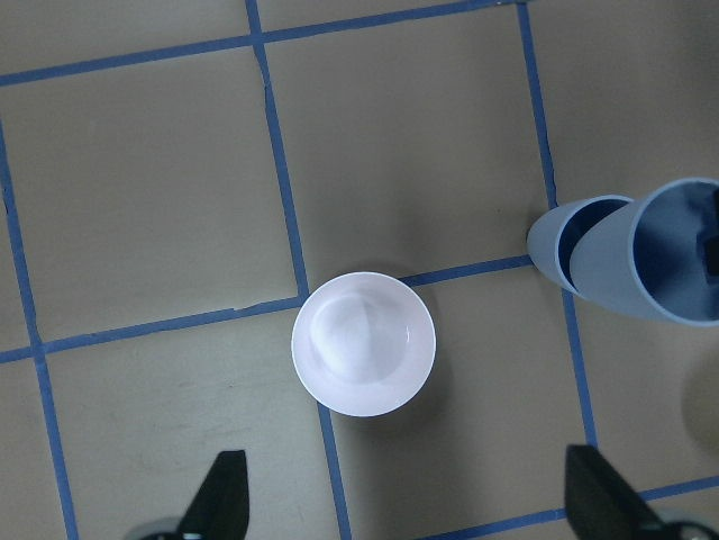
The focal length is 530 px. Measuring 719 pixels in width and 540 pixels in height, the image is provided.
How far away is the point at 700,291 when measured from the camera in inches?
13.70

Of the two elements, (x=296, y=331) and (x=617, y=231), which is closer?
(x=617, y=231)

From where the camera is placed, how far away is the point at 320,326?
47.1cm

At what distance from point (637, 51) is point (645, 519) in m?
0.48

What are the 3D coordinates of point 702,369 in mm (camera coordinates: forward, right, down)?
(498, 318, 96)

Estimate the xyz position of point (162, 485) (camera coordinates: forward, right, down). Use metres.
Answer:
(0.475, -0.187, 0.196)

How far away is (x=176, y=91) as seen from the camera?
0.46 metres

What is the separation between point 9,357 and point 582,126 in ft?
1.82

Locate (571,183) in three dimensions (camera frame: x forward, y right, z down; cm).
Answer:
(48.1, 18.5, -7.7)

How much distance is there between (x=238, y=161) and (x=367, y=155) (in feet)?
0.38

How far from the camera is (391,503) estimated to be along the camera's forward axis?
0.49 m

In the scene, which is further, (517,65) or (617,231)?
(517,65)

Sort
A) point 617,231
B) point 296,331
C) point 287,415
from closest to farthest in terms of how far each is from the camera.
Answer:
point 617,231, point 296,331, point 287,415

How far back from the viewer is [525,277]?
48.4cm

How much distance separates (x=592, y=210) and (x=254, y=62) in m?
0.31

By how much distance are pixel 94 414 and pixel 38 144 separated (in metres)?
0.24

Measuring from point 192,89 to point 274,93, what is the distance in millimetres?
72

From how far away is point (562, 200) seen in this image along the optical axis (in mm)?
482

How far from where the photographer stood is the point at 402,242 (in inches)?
18.82

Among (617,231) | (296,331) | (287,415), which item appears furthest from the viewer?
(287,415)

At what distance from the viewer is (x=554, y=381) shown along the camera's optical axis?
49.1 centimetres

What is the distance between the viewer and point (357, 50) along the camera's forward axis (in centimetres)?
46.6
